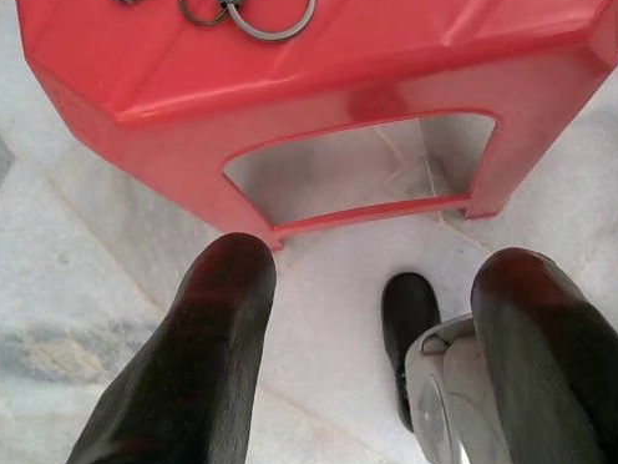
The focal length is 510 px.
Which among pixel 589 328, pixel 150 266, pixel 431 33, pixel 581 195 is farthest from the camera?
pixel 150 266

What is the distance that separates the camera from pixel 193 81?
0.21 metres

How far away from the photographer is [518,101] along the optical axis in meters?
0.25

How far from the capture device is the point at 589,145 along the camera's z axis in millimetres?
607

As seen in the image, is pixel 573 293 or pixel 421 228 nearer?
pixel 573 293

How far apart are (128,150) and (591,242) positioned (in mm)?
560

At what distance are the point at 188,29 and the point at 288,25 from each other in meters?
0.04

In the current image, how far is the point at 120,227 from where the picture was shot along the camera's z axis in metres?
0.68

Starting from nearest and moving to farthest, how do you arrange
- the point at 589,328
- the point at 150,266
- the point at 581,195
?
the point at 589,328
the point at 581,195
the point at 150,266

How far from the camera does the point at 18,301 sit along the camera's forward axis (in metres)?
0.70

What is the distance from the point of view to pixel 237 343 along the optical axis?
71mm

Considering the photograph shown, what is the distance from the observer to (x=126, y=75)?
217mm

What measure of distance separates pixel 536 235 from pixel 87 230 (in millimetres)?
583

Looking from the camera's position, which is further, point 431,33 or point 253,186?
point 253,186

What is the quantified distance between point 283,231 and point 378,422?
0.28 meters

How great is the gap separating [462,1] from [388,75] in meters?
0.04

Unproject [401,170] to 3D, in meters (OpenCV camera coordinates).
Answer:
(0.116, -0.077, 0.629)

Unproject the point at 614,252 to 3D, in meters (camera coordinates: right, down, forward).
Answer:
(0.377, 0.025, 0.597)

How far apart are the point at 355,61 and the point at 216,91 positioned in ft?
0.19

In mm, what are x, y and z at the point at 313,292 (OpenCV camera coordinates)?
(6, 78, 643)

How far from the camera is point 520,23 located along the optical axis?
193 mm

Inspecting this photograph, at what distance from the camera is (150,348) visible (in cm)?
6.8

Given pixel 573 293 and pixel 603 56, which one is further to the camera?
pixel 603 56
